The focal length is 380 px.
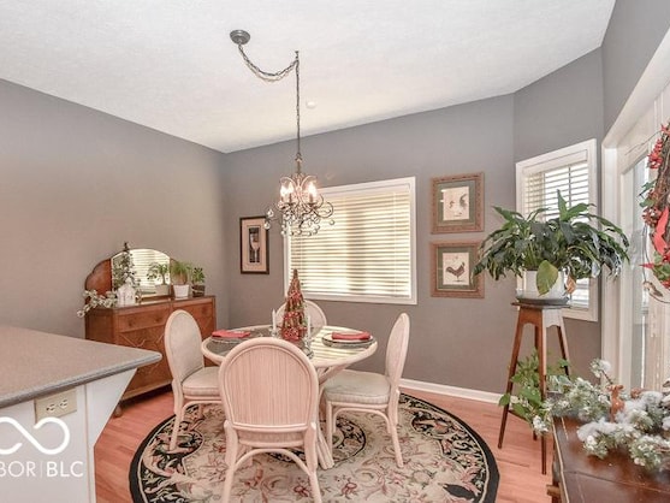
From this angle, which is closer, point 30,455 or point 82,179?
point 30,455

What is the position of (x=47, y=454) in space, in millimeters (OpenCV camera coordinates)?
(-954, 672, 1224)

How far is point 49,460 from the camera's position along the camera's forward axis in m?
1.23

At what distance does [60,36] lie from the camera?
94.6 inches

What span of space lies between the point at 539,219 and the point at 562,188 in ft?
0.97

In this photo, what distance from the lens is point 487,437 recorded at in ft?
9.47

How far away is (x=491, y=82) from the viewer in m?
3.21

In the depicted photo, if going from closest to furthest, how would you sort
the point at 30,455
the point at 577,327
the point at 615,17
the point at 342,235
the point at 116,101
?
the point at 30,455, the point at 615,17, the point at 577,327, the point at 116,101, the point at 342,235

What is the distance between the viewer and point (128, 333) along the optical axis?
11.3 ft

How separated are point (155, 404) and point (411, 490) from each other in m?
2.54

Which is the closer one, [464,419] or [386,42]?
[386,42]

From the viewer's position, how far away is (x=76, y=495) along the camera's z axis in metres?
1.29

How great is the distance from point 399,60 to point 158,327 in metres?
3.27

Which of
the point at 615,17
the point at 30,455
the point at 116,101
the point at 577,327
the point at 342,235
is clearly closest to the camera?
the point at 30,455

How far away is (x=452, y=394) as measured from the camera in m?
3.71

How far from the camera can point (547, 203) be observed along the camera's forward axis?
3124mm

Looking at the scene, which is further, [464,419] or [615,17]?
[464,419]

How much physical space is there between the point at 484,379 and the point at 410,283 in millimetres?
1126

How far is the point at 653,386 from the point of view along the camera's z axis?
6.00 ft

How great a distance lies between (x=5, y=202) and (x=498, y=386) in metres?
4.53

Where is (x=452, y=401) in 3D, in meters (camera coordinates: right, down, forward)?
(1.12, 1.42, 3.59)

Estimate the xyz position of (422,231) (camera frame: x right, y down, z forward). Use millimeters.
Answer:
(897, -203, 3864)

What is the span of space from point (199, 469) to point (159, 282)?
226 centimetres
